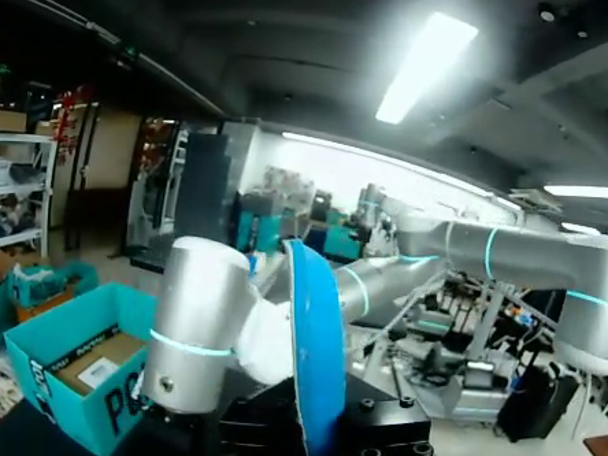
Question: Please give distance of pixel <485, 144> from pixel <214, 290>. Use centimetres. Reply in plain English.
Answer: About 457 centimeters.

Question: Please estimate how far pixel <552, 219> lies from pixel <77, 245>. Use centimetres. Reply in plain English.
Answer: Around 787 centimeters, point to point.

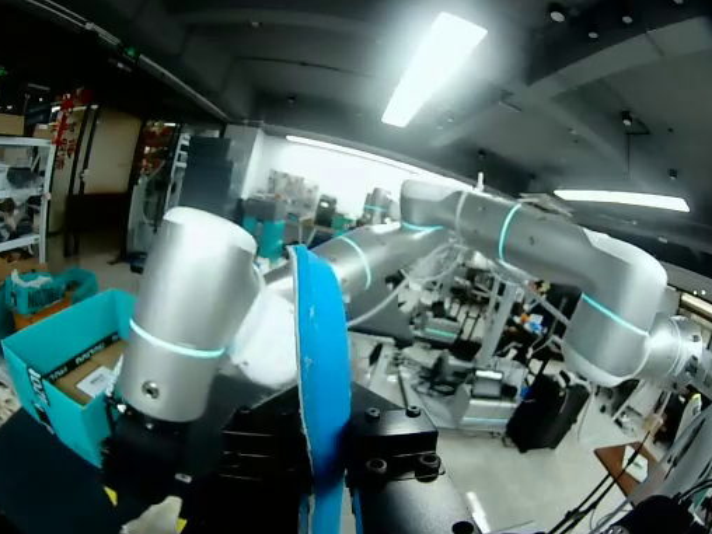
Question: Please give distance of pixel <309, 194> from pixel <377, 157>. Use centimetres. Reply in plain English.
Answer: About 138 centimeters.

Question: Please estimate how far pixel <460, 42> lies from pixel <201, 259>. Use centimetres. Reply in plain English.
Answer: Around 195 centimeters, point to point.

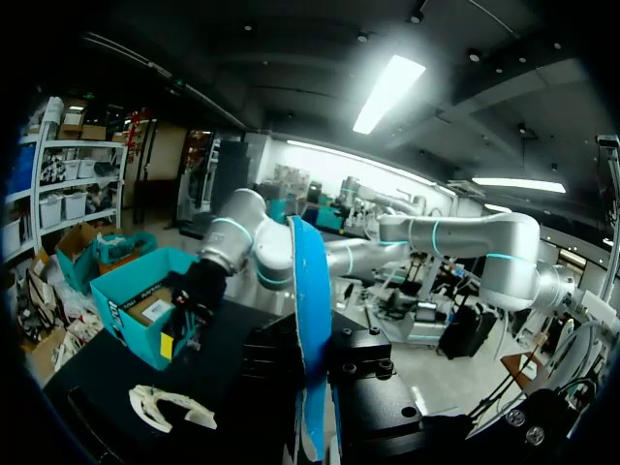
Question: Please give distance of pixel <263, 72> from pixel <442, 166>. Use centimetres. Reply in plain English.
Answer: About 462 centimeters.

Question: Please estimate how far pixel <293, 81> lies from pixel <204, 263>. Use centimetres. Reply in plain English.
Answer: Around 368 centimeters, point to point.

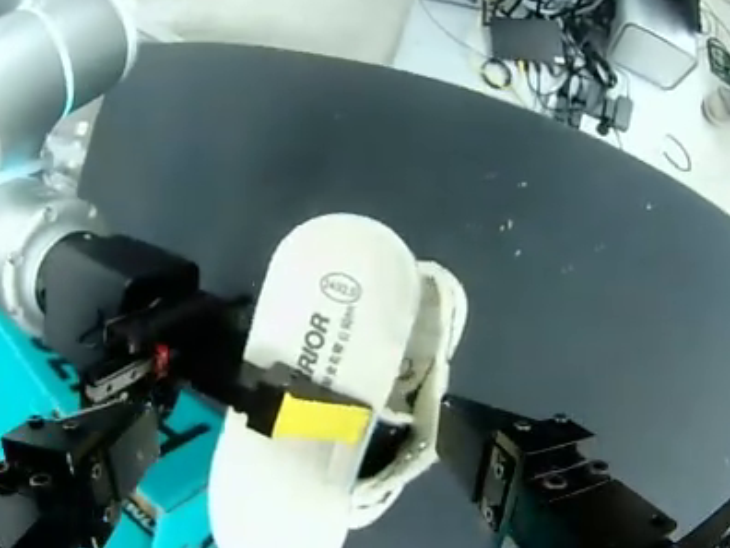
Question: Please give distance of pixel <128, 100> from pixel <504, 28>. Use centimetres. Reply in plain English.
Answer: About 92 centimeters.

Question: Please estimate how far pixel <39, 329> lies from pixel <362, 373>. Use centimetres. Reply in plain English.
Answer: Around 19 centimeters, point to point.

